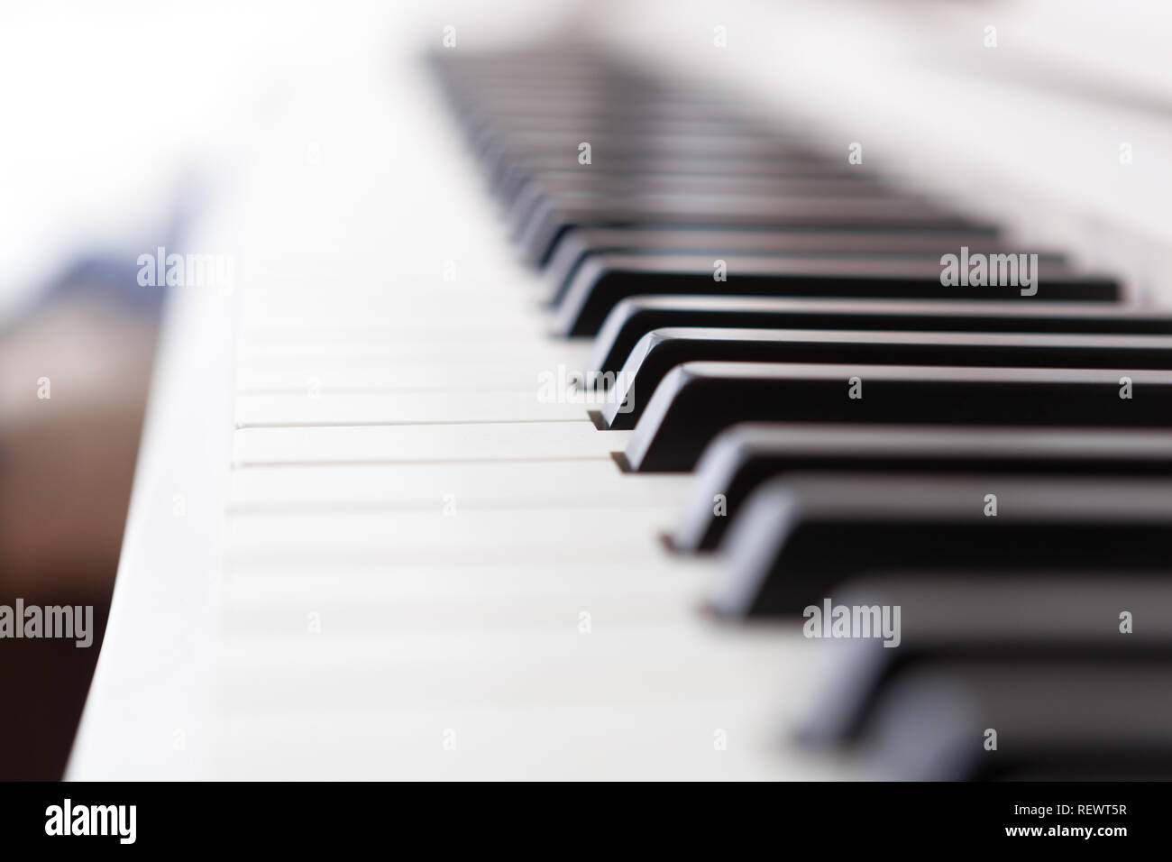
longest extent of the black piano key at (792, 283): 3 inches.
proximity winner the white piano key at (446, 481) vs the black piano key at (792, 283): The white piano key.
